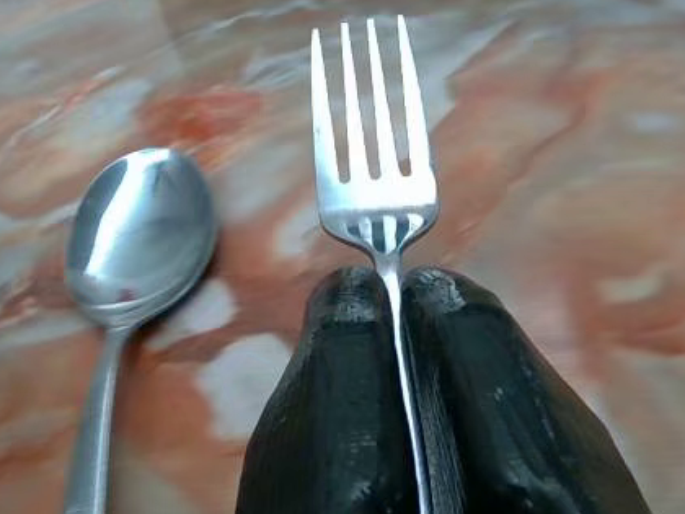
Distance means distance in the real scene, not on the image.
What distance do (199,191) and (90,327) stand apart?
0.04m

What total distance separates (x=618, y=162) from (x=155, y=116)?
169 mm

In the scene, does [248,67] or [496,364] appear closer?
[496,364]

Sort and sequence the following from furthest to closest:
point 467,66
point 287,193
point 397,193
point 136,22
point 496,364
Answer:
point 136,22, point 467,66, point 287,193, point 397,193, point 496,364

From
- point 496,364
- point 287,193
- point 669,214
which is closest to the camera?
point 496,364

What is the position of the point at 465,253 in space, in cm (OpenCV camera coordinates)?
(3.0, -0.1, 16.1)

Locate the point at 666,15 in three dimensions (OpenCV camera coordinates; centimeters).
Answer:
(12.2, -9.1, 24.7)

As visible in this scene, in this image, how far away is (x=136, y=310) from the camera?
0.499 ft

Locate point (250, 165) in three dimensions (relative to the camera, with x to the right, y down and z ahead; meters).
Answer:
(-0.030, -0.030, 0.211)

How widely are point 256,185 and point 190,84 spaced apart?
9.6cm

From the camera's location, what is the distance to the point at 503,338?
0.07 meters

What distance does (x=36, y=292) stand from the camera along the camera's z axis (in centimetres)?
18.0

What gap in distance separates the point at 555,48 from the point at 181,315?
170mm

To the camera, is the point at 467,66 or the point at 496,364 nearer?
the point at 496,364

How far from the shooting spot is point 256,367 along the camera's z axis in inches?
5.64

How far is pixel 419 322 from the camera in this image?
0.280 ft

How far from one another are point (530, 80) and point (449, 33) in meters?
0.06

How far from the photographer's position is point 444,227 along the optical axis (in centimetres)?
17.0

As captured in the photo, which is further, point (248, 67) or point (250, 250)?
point (248, 67)

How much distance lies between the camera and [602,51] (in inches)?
9.15

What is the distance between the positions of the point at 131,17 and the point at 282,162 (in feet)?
0.70

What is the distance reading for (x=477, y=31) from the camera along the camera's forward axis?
0.26m

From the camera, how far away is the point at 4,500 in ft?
0.42
